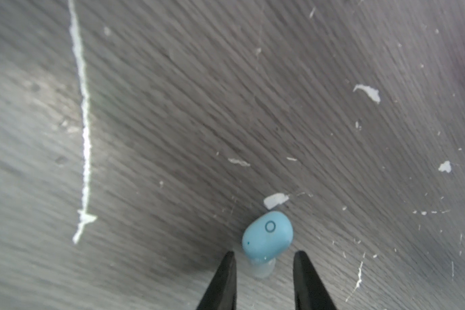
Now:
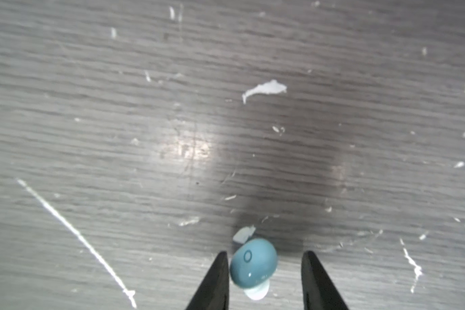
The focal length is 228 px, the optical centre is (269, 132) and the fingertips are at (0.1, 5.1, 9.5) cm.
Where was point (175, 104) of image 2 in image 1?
[313, 51]
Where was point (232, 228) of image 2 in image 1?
[271, 189]
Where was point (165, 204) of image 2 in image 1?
[231, 130]
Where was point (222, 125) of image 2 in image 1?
[329, 95]
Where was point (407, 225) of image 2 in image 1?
[373, 243]
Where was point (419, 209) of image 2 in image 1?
[385, 233]
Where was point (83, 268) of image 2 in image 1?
[46, 151]
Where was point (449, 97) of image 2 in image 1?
[432, 167]
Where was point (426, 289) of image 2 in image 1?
[354, 301]
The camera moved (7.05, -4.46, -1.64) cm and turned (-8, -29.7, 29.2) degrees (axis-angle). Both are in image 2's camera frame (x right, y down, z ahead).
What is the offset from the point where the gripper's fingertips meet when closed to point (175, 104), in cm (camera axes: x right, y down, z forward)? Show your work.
In image 1: (313, 51)
Lens distortion: small
With the camera's turn undone = (313, 51) rotated by (8, 29.7, -29.2) degrees = (390, -60)
Shift in x = 390 - 175 = 215 px
Pixels from centre = 390 - 269 = 121 px
Depth = (focal length * move right - pixels from centre * move ahead) / shift = (228 * 7.05 - 121 * (-1.64)) / 215 = (1607.4 - (-198.44)) / 215 = 1805.84 / 215 = 8.4 cm
Right of the camera = (x - centre x) * depth / focal length = (175 - 269) * 8.4 / 228 = -3.5 cm
Down from the camera = (y - centre y) * depth / focal length = (104 - 132) * 8.4 / 228 = -1.0 cm
From the fingertips = (right, down, depth) - fingertips = (-3.5, -1.0, 8.4) - (0.1, 5.1, 9.5) = (-3.6, -6.1, -1.1) cm
Is that point where the fingertips would close? no
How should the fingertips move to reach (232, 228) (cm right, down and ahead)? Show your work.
In image 1: (271, 189)
Lens distortion: small
With the camera's turn undone = (271, 189) rotated by (8, 29.7, -29.2) degrees = (420, 121)
Shift in x = 420 - 232 = 188 px
Pixels from centre = 420 - 269 = 151 px
Depth = (focal length * move right - pixels from centre * move ahead) / shift = (228 * 7.05 - 151 * (-1.64)) / 188 = (1607.4 - (-247.64)) / 188 = 1855.04 / 188 = 9.9 cm
Right of the camera ≈ -1.6 cm
Down from the camera ≈ 3.9 cm
From the fingertips = (right, down, depth) - fingertips = (-1.6, 3.9, 9.9) - (0.1, 5.1, 9.5) = (-1.7, -1.2, 0.4) cm
Is that point where the fingertips would close? maybe
